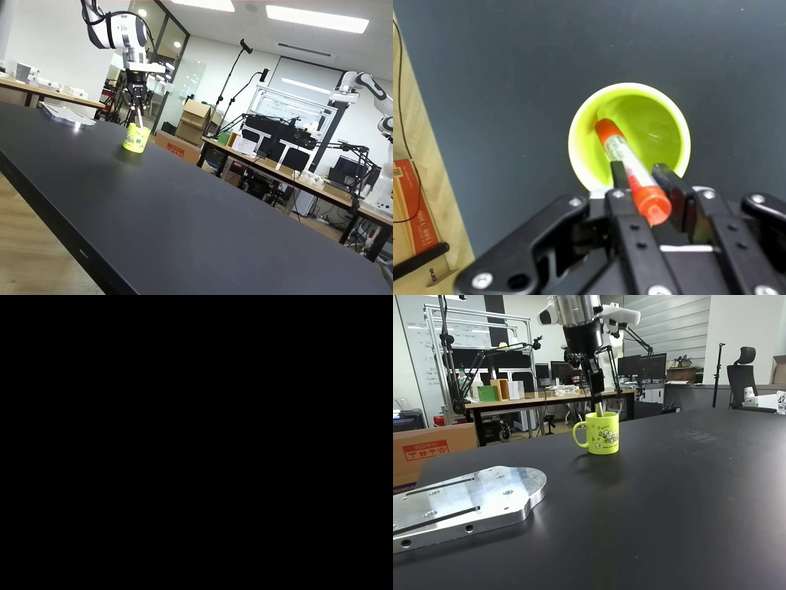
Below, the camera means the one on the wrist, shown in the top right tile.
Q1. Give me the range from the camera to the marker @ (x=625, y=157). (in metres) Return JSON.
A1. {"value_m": 0.18}

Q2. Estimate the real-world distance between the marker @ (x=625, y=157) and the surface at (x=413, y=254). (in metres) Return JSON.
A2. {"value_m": 1.42}

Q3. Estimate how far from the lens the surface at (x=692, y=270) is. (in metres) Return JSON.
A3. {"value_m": 0.09}

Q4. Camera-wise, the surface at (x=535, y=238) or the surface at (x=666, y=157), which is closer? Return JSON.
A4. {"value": "surface at (x=535, y=238)"}

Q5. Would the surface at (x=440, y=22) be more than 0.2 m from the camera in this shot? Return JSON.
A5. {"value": true}

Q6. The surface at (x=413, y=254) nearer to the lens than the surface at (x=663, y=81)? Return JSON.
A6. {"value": false}

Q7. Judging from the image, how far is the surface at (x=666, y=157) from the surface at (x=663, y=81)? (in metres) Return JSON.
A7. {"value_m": 0.07}

